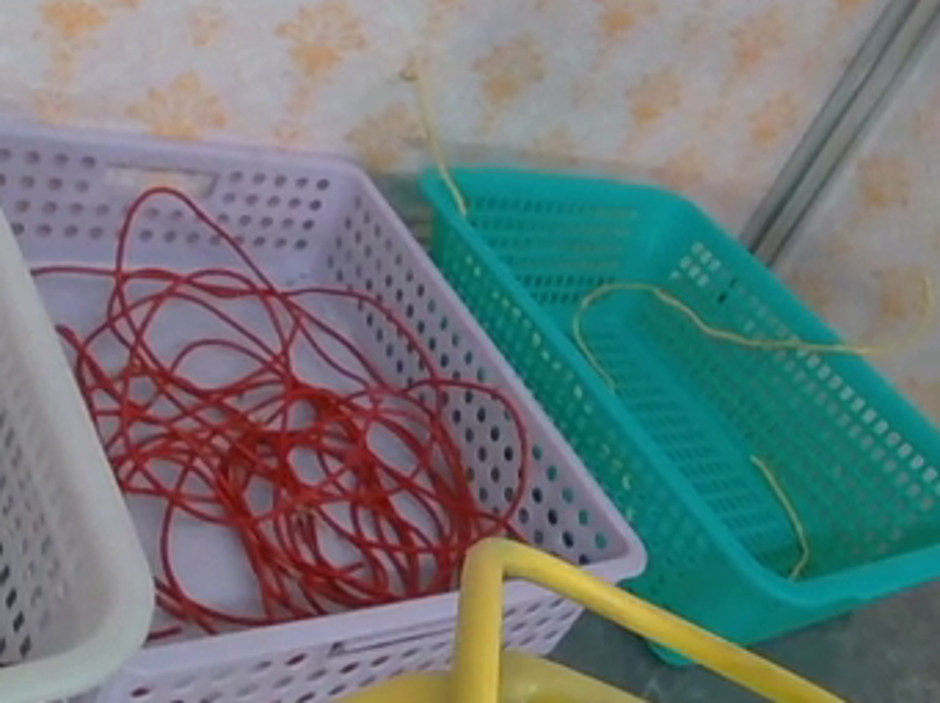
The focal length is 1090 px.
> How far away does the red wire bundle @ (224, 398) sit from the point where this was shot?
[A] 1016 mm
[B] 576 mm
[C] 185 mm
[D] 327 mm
[B]
